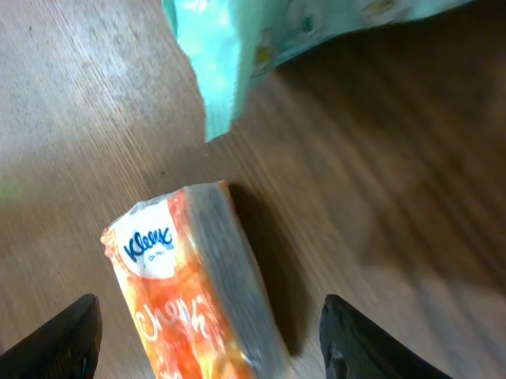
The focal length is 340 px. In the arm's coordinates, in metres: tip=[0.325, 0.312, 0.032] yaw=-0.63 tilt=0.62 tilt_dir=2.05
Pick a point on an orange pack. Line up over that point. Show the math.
Orange pack: pixel (191, 285)
Where the gripper would land: (244, 282)
Offset right in the image ≈ -0.015 m
Offset up in the image ≈ -0.001 m
Image right, in the arm's axes = (cos(yaw), sin(yaw)) = (cos(-0.63), sin(-0.63)) = (0.808, -0.589)
Image up, in the arm's axes = (-sin(yaw), cos(yaw)) = (0.589, 0.808)
Move = offset right × image right + offset up × image up = -0.015 × (0.808, -0.589) + (-0.001) × (0.589, 0.808) = (-0.013, 0.008) m
New position = tip + move = (0.325, 0.312) + (-0.013, 0.008) = (0.312, 0.320) m
Distance to move = √((-0.013)² + 0.008²) = 0.015 m
Lined up to begin with (within 0.02 m)? 0.015 < 0.02, so yes
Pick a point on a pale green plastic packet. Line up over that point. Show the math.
Pale green plastic packet: pixel (240, 36)
Where the gripper would land: (244, 282)
Offset right in the image ≈ 0.008 m
Offset up in the image ≈ 0.072 m
Image right, in the arm's axes = (cos(yaw), sin(yaw)) = (cos(-0.63), sin(-0.63)) = (0.808, -0.589)
Image up, in the arm's axes = (-sin(yaw), cos(yaw)) = (0.589, 0.808)
Move = offset right × image right + offset up × image up = 0.008 × (0.808, -0.589) + 0.072 × (0.589, 0.808) = (0.049, 0.053) m
New position = tip + move = (0.325, 0.312) + (0.049, 0.053) = (0.374, 0.365) m
Distance to move = √(0.049² + 0.053²) = 0.072 m
Lined up to begin with (within 0.02 m)? 0.072 ≥ 0.02, so no
